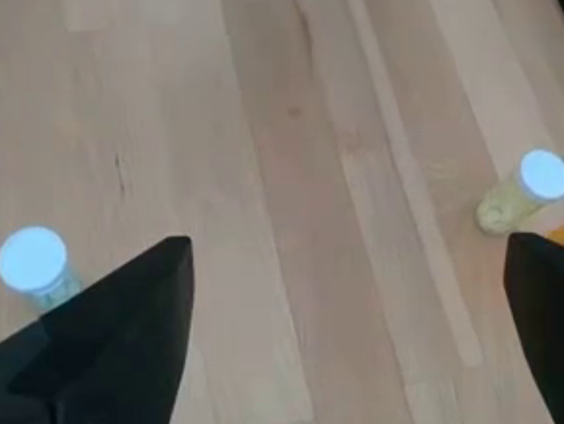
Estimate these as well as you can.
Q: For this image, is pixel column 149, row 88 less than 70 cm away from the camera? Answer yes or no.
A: Yes.
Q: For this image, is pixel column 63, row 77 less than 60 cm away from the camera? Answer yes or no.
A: Yes.
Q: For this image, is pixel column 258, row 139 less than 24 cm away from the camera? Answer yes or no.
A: No.
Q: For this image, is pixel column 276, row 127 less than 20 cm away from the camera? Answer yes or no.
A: No.
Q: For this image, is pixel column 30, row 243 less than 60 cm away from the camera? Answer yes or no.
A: Yes.
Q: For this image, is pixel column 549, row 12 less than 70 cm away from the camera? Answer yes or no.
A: Yes.
